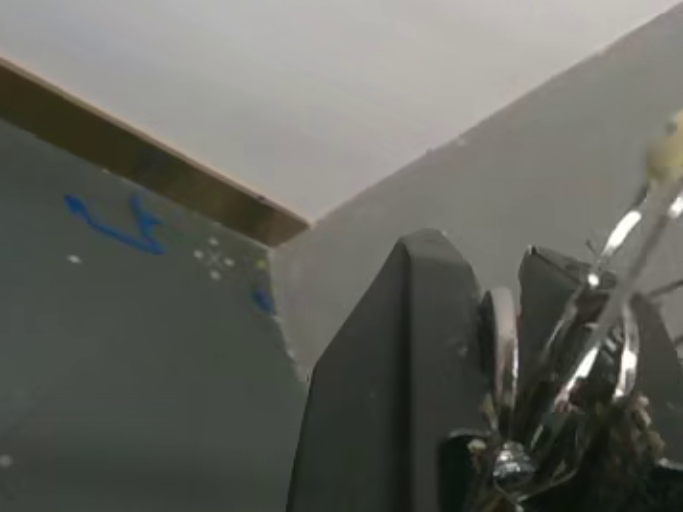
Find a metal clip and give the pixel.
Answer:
[595,326]

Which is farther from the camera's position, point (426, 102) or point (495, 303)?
point (426, 102)

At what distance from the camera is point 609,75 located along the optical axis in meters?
0.951

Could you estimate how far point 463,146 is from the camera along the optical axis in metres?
1.036

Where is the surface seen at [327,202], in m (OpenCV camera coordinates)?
(-0.020, -0.081, 1.139)

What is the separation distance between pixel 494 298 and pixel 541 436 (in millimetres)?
14

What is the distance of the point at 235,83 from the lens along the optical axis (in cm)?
92.0

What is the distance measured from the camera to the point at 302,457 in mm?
71

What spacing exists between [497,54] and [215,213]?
1.554ft

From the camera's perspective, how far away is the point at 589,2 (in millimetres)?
882

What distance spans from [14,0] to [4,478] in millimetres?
487

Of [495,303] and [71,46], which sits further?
[71,46]

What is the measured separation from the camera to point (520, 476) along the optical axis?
7.0cm

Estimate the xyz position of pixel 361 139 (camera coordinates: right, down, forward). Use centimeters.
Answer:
(2.8, -16.0, 102.9)

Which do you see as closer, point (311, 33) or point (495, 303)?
point (495, 303)

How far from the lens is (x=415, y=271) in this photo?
0.077m

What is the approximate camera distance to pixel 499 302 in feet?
0.248
